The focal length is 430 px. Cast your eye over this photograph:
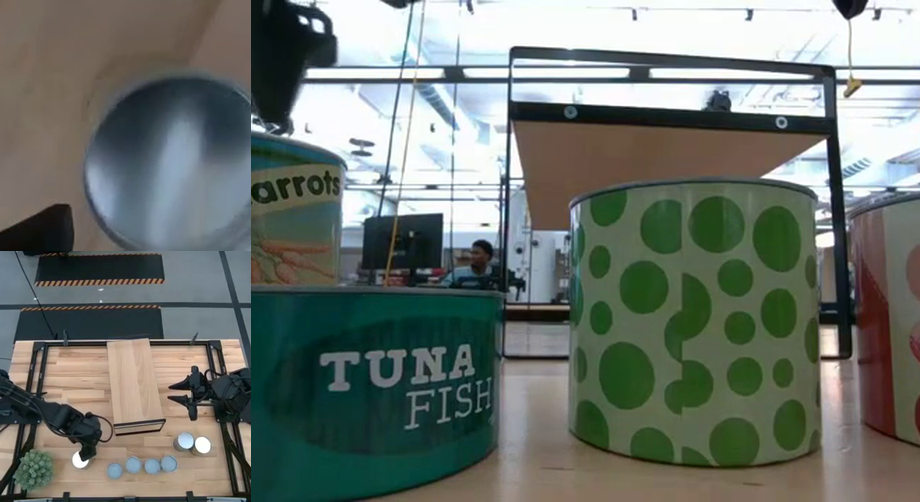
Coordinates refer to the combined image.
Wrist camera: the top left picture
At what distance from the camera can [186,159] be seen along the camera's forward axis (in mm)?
144

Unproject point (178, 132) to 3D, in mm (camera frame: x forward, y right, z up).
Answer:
(142, 18, -2)

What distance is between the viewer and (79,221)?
241mm

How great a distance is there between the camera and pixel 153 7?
223 mm

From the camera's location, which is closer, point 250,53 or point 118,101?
point 118,101

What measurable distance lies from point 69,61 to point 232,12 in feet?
0.291

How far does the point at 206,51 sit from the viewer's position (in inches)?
8.99

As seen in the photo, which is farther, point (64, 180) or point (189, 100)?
point (64, 180)

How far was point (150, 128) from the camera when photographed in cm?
14.2

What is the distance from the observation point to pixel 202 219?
0.149 meters

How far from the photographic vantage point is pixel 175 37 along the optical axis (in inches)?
8.91

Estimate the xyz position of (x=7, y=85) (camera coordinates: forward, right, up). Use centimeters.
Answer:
(22.6, -5.7, 1.9)

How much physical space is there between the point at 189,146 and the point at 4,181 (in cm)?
12.6

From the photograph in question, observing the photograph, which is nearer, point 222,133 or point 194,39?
point 222,133

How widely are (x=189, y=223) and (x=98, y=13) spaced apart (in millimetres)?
121

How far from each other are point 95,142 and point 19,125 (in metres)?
0.098

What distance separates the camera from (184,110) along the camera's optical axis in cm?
14.0

